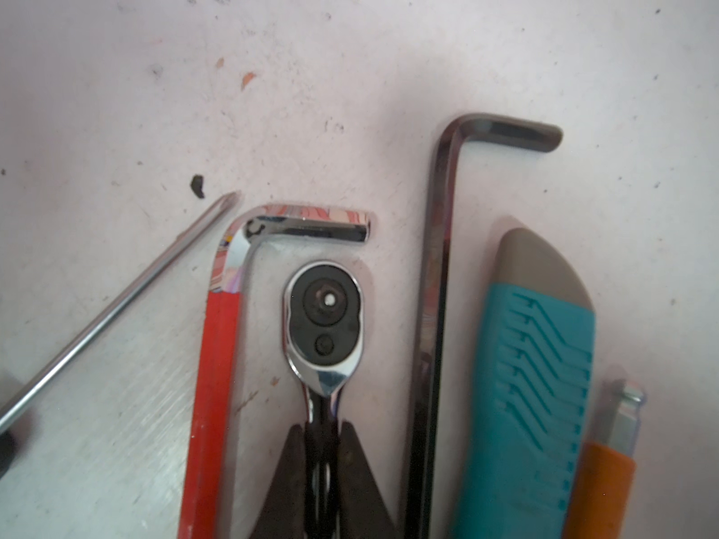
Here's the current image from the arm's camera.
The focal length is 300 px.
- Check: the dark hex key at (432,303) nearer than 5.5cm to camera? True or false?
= false
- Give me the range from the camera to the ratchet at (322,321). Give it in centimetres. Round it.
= 9
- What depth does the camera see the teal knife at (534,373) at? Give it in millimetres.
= 100
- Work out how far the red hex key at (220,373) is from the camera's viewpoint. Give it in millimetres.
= 87
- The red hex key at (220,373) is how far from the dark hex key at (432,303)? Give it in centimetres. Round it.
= 7
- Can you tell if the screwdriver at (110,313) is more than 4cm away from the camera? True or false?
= true
